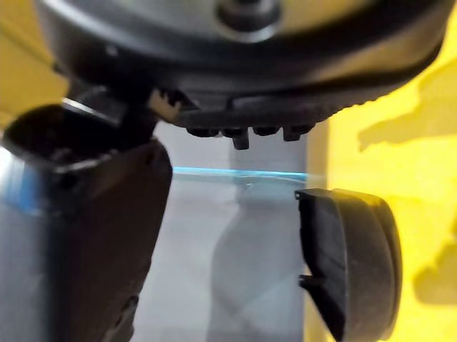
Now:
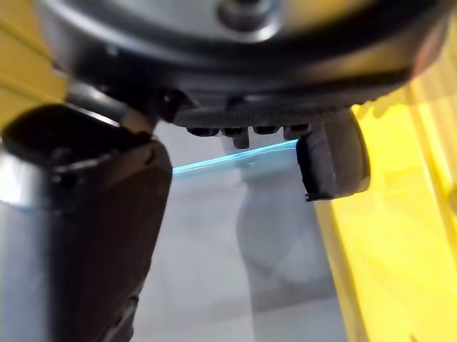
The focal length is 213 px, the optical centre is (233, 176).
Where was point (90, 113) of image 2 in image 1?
moved
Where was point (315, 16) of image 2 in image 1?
moved
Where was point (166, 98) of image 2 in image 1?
on the gripper
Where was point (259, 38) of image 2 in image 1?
moved
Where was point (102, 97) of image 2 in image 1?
moved
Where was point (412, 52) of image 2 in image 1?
on the gripper
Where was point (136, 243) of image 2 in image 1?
on the gripper
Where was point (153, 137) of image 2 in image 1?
on the gripper
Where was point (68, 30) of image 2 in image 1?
on the gripper
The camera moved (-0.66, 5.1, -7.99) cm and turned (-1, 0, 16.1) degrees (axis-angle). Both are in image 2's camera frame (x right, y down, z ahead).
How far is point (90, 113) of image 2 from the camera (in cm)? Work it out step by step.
In image 1: it moved, so can't triangulate
Depth: about 5.5 cm
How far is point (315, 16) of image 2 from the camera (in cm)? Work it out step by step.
In image 1: it moved, so can't triangulate
Depth: about 4.1 cm
